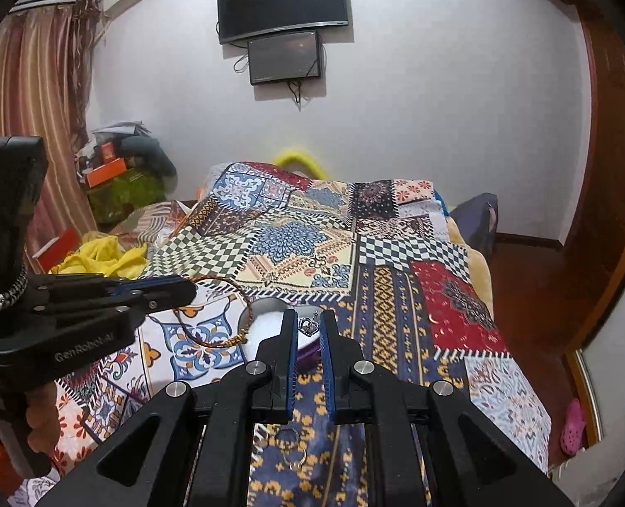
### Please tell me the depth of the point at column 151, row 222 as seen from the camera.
1.001 m.

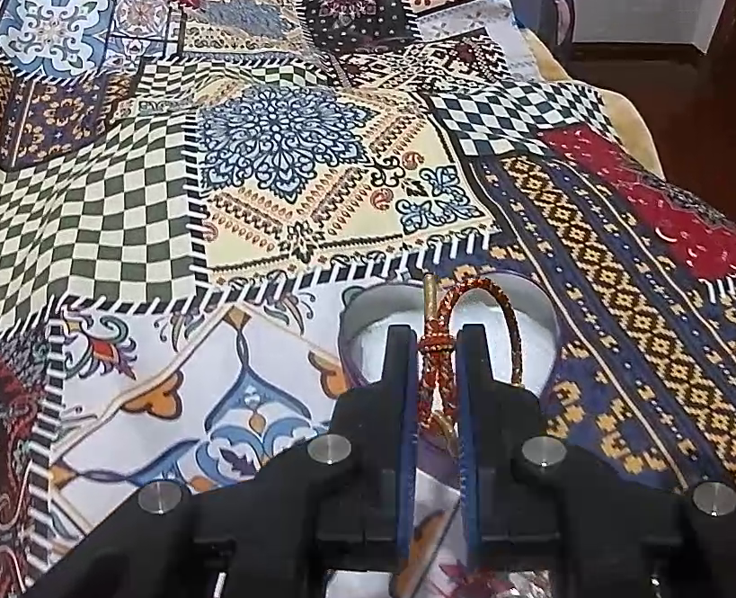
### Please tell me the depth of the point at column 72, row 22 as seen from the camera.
0.483 m.

